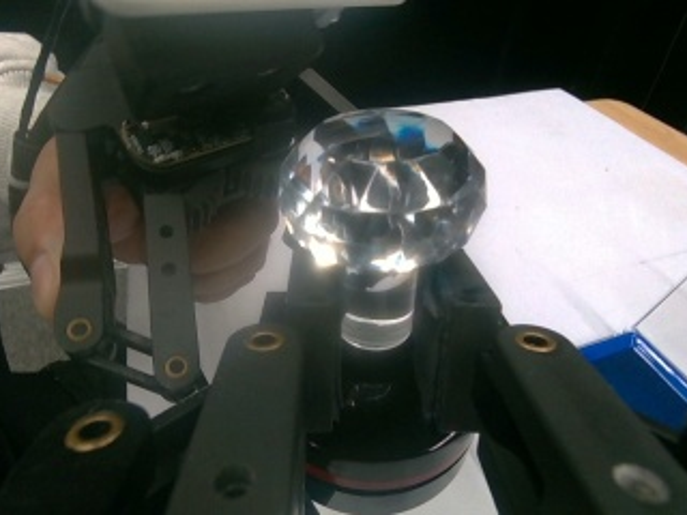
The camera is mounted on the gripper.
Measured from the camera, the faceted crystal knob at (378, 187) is 0.08 m away.
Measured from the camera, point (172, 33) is 0.08 m away.
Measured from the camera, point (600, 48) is 1.25 m away.
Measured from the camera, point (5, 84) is 0.22 m away.
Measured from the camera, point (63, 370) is 0.32 m away.
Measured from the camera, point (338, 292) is 0.08 m away.
